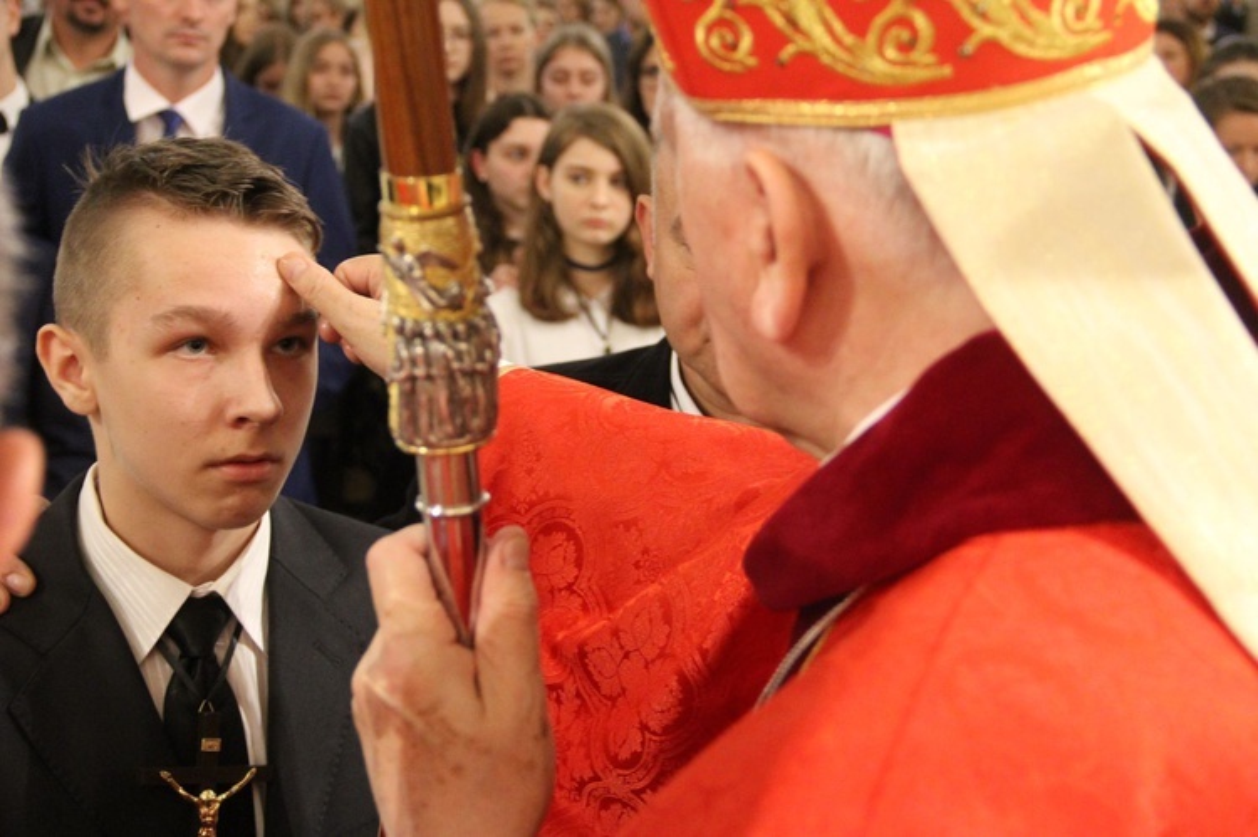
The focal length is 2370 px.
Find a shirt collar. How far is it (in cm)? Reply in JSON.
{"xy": [160, 587], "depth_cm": 182.0}
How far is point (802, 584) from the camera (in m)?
1.411
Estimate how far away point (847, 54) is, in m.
1.384
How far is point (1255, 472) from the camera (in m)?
1.357
